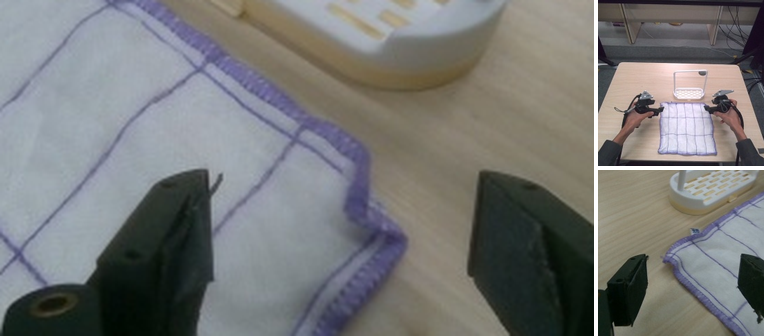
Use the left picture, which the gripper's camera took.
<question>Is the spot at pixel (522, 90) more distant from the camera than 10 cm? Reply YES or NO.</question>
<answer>YES</answer>
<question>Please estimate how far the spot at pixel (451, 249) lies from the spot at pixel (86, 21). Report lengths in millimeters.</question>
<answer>146 mm</answer>
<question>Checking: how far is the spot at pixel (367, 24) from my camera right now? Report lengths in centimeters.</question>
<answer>16 cm</answer>
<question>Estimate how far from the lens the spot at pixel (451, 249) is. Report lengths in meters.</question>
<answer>0.14 m</answer>
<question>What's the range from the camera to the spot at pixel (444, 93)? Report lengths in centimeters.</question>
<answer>17 cm</answer>
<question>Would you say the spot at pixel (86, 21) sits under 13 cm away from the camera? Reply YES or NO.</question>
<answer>NO</answer>
